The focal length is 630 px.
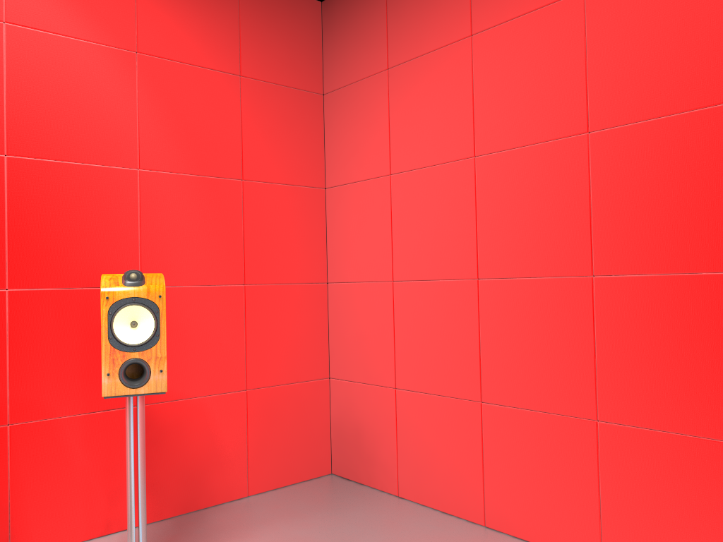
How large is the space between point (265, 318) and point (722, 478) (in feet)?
6.50

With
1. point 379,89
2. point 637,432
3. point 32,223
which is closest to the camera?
point 637,432

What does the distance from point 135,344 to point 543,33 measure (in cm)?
183

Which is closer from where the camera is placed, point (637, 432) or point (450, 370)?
point (637, 432)

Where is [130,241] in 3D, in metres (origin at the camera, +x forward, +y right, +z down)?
(2.62, -0.97, -0.13)

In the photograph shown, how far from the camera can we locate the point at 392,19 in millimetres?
2922

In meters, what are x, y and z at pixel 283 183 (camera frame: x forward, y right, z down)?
(3.14, -0.39, -0.44)

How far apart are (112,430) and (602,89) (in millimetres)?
2270

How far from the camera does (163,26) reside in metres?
2.75

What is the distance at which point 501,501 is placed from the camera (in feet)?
8.07

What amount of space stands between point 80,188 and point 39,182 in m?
0.15

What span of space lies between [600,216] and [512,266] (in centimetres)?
40

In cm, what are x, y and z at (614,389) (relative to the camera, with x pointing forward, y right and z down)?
(211, 85, 40)

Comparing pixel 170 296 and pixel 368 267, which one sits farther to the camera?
pixel 368 267

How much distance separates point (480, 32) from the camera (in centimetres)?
253

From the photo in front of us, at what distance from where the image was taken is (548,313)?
90.6 inches

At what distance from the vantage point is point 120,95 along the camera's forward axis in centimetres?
261

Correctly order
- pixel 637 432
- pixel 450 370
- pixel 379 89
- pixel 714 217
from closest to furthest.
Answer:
pixel 714 217, pixel 637 432, pixel 450 370, pixel 379 89

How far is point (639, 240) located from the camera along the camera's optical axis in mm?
2044

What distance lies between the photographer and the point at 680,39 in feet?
6.38

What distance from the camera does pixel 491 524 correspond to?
98.5 inches

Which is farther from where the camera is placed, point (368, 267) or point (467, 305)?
point (368, 267)

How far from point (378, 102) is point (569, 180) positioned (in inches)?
44.1
